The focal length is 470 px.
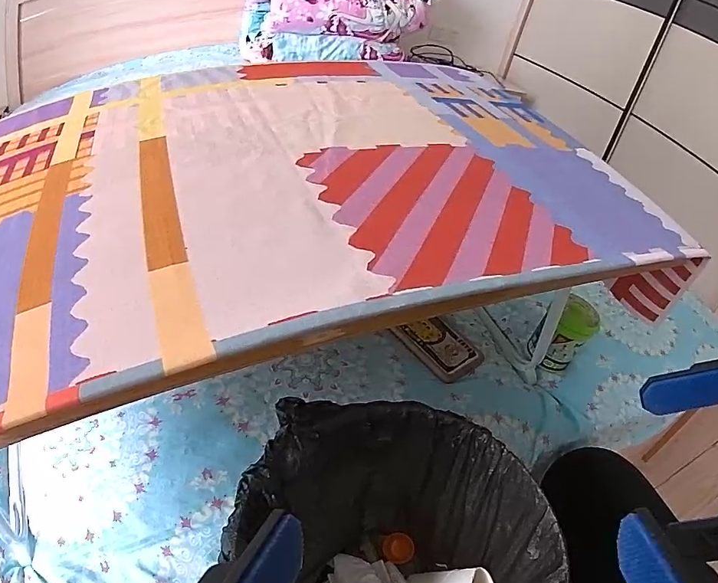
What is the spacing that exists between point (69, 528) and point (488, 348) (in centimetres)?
56.0

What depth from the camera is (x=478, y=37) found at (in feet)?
7.081

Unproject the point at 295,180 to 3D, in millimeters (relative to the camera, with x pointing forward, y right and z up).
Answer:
(347, -50, 84)

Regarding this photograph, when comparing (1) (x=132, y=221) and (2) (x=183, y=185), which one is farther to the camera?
(2) (x=183, y=185)

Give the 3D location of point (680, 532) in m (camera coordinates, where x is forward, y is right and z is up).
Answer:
(0.093, 0.086, -0.063)

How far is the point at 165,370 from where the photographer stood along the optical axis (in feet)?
0.672

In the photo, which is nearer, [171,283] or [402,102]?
[171,283]

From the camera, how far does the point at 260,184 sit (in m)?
0.338

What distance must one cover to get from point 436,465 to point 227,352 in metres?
0.207

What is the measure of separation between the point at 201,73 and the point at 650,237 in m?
0.550

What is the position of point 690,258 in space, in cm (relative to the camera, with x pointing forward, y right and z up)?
(37.5, 31.2, 4.8)

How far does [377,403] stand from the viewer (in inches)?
12.79

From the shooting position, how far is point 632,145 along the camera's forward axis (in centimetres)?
172.7

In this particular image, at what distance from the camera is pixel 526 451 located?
499 millimetres

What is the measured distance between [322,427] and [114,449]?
0.920 feet

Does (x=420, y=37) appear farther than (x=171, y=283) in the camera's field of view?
Yes

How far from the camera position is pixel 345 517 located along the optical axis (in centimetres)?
37.2

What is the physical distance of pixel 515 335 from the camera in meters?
0.644

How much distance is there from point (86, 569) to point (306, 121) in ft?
1.559

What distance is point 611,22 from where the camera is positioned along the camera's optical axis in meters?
1.668

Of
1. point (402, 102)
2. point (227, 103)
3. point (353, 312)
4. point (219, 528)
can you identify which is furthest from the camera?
point (402, 102)

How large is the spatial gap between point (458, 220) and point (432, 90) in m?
0.321

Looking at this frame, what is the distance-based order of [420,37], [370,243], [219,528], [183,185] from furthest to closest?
1. [420,37]
2. [219,528]
3. [183,185]
4. [370,243]
